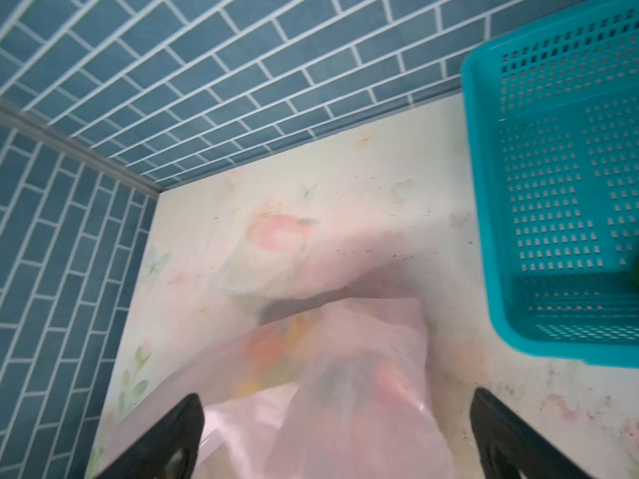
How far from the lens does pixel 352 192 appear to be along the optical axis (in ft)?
1.627

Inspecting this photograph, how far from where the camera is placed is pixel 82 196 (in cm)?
71.6

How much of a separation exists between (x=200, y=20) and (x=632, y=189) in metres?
0.607

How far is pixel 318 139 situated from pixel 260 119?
12.8cm

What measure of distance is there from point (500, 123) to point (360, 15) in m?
0.255

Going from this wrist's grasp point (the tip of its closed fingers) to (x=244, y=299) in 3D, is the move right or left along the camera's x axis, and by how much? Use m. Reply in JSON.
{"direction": "left", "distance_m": 0.149}

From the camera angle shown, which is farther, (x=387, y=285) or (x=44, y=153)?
(x=44, y=153)

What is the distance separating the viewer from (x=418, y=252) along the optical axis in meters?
0.401

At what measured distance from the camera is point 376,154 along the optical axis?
49.8 cm

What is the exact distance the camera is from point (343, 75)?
0.482m

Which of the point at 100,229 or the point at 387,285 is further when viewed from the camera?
the point at 100,229

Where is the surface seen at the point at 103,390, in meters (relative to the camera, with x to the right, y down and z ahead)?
(-0.545, 0.359, 0.696)

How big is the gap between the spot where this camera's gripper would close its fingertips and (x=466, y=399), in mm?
309

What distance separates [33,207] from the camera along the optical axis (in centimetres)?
63.7

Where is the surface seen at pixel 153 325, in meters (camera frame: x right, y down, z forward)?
(-0.391, 0.191, 0.650)

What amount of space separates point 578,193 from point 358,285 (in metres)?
0.308

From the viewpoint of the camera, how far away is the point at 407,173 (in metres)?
0.455

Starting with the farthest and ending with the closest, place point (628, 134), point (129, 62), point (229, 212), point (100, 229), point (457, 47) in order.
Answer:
1. point (100, 229)
2. point (229, 212)
3. point (129, 62)
4. point (457, 47)
5. point (628, 134)

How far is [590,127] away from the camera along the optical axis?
0.343 metres

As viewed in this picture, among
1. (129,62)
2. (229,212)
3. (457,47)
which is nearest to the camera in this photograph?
(457,47)

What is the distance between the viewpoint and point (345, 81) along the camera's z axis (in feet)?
1.607

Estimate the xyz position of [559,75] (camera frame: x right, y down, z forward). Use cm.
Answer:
(31.5, -20.1, 34.7)

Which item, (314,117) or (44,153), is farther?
(44,153)

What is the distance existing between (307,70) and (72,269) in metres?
0.700

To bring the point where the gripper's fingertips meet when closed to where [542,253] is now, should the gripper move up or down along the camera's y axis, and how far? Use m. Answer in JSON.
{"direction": "up", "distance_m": 0.037}

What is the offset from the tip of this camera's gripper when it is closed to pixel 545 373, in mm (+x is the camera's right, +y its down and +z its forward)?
(250, 86, 193)

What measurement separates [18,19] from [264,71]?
36.0 cm
